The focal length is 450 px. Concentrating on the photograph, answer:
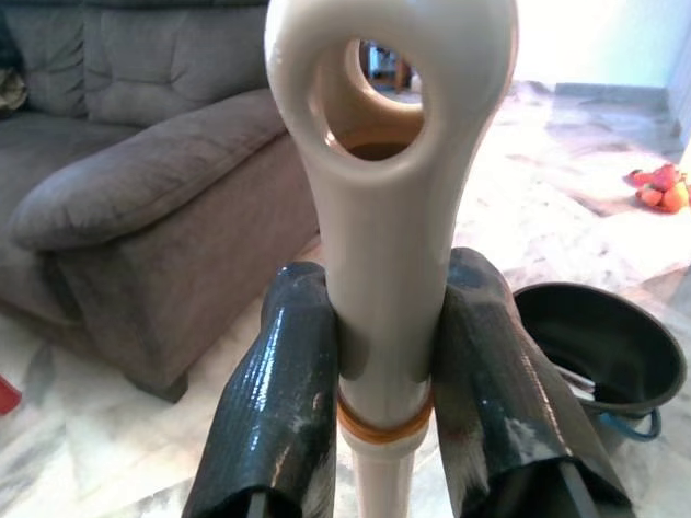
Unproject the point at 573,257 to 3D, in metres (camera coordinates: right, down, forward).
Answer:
(0.707, -0.003, 1.372)

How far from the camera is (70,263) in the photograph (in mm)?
811

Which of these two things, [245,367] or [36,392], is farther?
[36,392]

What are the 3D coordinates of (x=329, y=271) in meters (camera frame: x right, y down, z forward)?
(-0.003, 0.002, 0.079)

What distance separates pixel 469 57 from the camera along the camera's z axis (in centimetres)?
6.2

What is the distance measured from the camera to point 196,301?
0.902 meters

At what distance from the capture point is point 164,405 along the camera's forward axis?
1.008 m

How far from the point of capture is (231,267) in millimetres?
975

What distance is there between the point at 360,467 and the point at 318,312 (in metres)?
0.063

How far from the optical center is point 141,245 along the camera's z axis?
0.784m

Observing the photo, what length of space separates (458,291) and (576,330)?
95.2cm

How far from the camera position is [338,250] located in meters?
0.072

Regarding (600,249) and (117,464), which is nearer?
(117,464)

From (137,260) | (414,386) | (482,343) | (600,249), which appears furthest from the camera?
(600,249)

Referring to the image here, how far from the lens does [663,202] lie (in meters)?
1.542

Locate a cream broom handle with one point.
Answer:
(389,160)

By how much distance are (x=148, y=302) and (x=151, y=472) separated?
0.350 metres
